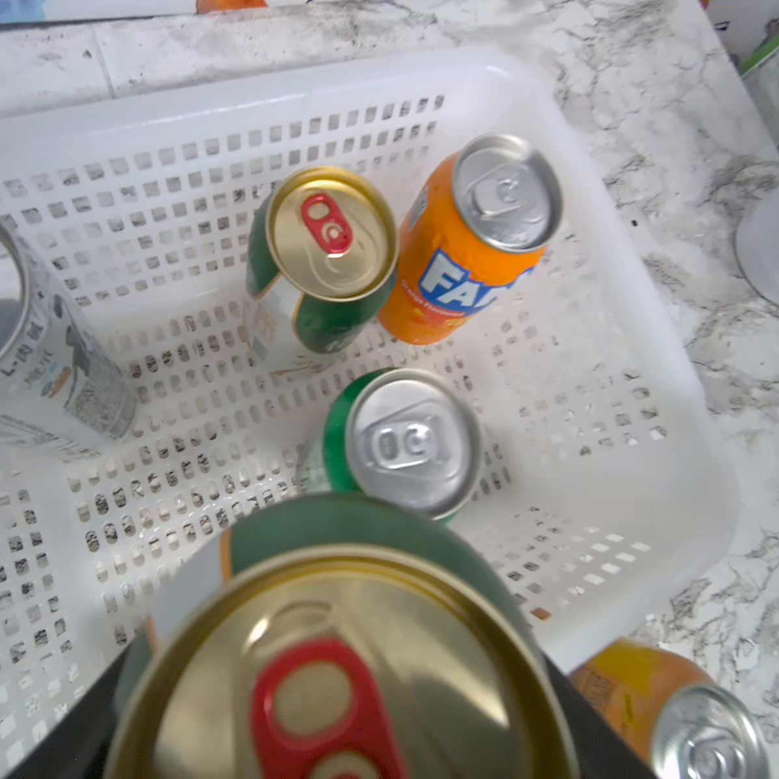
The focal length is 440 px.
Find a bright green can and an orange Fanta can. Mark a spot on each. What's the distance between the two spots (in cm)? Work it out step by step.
Bright green can: at (320, 274), depth ≈ 16.6 cm
Orange Fanta can: at (485, 215), depth ≈ 18.5 cm
Gap across the image ≈ 7.5 cm
Depth gap = 18.5 − 16.6 = 1.9 cm
Straight-line distance = √(gap across the image² + depth gap²) = √(7.5² + 1.9²) = 7.7 cm
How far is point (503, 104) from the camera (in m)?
0.23
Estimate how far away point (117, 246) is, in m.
0.22
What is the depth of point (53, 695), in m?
0.20
